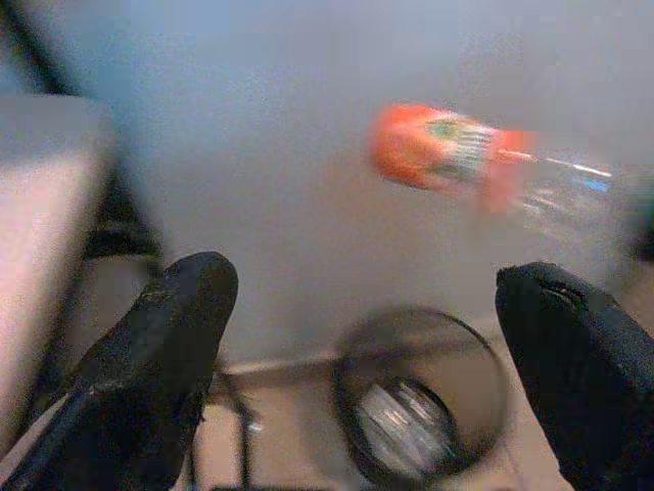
**What depth would a depth sensor at the camera report for the surface at (600, 462), in m? A rough figure will do. Reply in plain English.**
It's 0.07 meters away.

**Tell me if the bottle at pixel (460, 152) is nearer to the camera than 0.1 meters.**
no

**does the bin at pixel (420, 408) exceed 1 meter in distance from the camera**
no

**How far would I have to move to get from the surface at (313, 16) to the bottle at pixel (460, 152) in a straight line, in m? A rough figure will do. Reply in plain English.**
Best guess: 0.18 meters.

